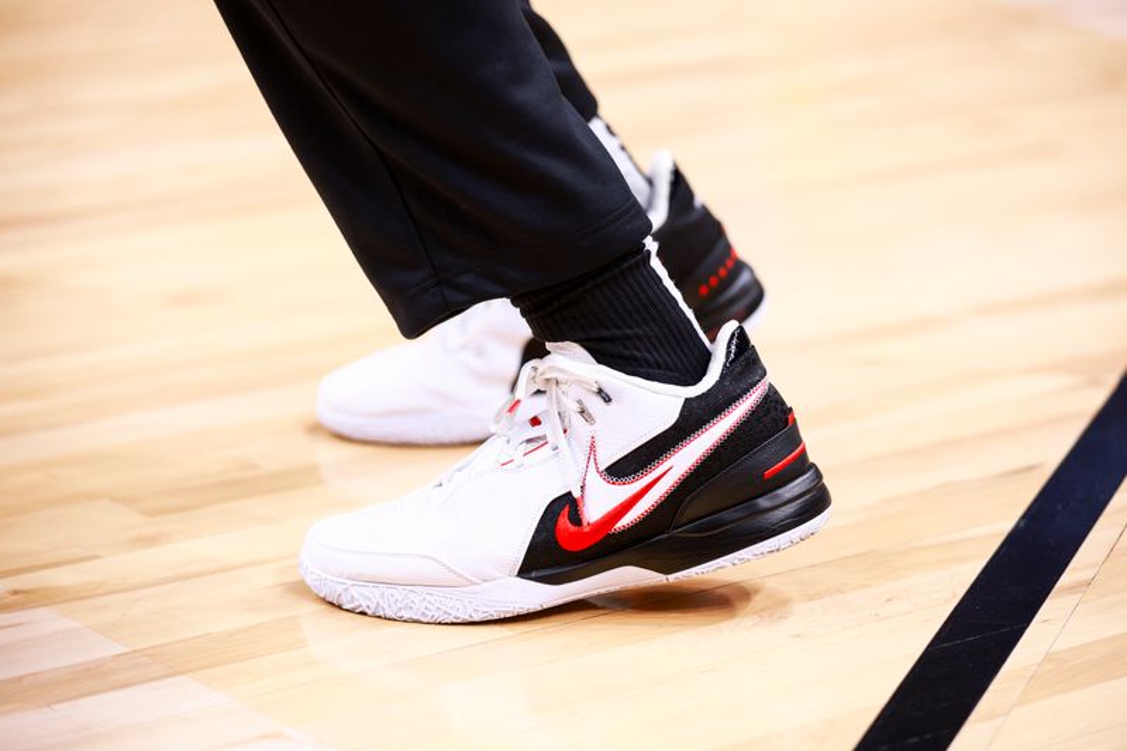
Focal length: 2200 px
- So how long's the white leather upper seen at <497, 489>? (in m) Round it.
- roughly 0.28 m
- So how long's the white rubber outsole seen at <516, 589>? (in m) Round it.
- roughly 0.30 m
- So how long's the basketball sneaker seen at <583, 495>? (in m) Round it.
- roughly 0.30 m
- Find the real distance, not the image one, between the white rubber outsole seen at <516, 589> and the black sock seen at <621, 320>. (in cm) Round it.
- roughly 17 cm
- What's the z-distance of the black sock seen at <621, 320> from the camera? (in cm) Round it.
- roughly 124 cm
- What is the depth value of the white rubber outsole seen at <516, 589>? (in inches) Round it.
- roughly 51 in
